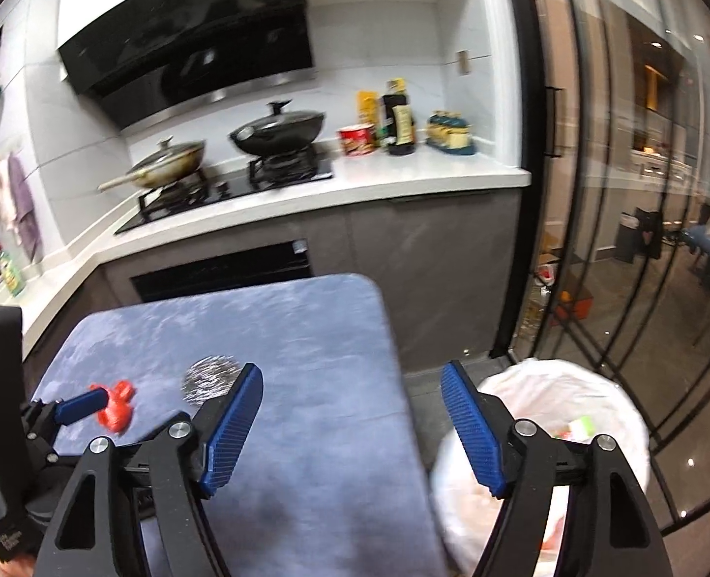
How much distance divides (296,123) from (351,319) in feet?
2.15

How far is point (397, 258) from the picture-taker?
847 mm

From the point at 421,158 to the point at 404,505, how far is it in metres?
0.93

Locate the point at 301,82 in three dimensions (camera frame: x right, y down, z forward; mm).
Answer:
(-211, -821, 1004)

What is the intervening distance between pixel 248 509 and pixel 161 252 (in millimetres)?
763

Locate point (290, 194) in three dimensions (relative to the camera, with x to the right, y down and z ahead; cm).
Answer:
(-16.1, -23.6, 73.0)

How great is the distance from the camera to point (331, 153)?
3.691 feet

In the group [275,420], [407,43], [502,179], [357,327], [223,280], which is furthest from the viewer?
[407,43]

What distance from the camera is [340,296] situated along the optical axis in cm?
47.1

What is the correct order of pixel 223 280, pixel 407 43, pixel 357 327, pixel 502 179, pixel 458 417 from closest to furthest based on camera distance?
pixel 458 417, pixel 357 327, pixel 502 179, pixel 223 280, pixel 407 43

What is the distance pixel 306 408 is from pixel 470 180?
2.236 ft

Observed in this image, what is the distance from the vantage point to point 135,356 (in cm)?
39.3

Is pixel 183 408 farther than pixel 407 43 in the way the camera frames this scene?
No

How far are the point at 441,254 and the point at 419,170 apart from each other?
0.814ft

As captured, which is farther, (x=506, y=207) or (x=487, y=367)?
(x=487, y=367)

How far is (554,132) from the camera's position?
64.4 cm

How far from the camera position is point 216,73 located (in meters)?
0.85

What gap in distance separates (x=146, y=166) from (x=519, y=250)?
49.11 inches

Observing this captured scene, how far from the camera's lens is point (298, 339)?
0.40 metres

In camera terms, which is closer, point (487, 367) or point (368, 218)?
point (368, 218)

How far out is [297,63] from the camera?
2.917 feet

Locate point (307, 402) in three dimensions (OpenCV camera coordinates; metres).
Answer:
(-0.052, 0.125, 0.318)

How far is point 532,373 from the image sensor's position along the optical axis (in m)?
0.31
